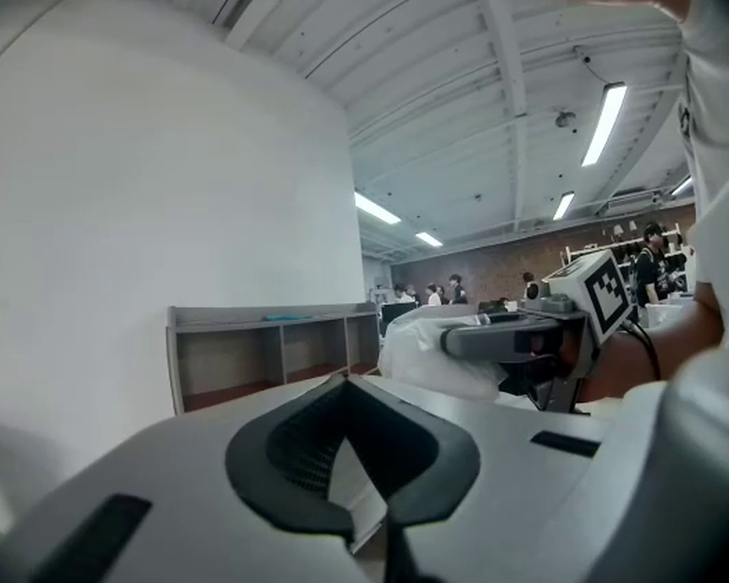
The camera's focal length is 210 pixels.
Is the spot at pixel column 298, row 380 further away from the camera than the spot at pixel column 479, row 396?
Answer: Yes.
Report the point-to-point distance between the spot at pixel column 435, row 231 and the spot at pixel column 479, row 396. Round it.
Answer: Approximately 5.04 meters.
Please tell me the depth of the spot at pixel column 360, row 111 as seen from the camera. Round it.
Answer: Approximately 1.44 meters.
